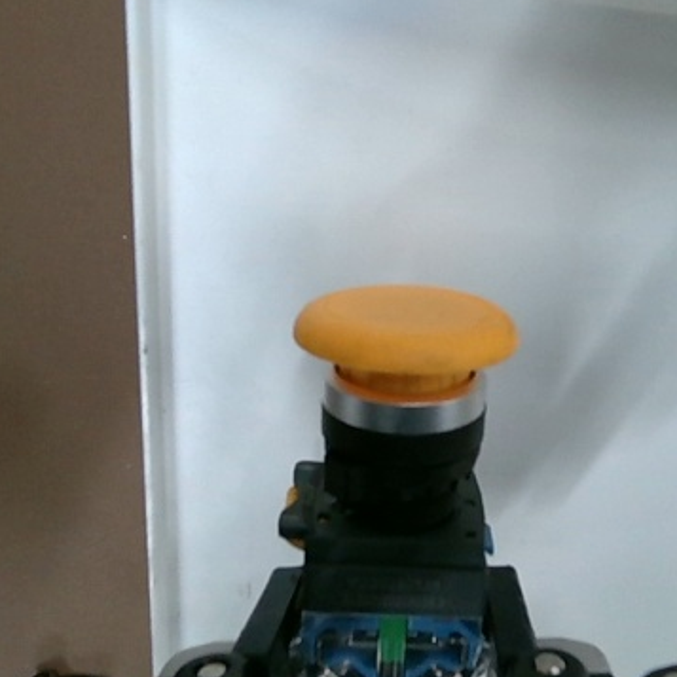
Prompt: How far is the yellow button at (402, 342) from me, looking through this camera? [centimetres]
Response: Seen from the camera, the yellow button at (402, 342) lies at a depth of 12.9 centimetres.

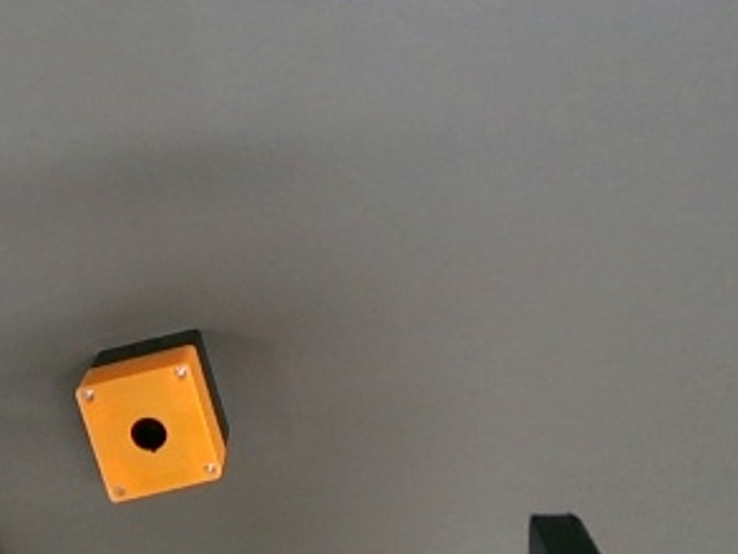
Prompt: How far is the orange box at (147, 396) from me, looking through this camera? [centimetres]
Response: Seen from the camera, the orange box at (147, 396) lies at a depth of 59.1 centimetres.

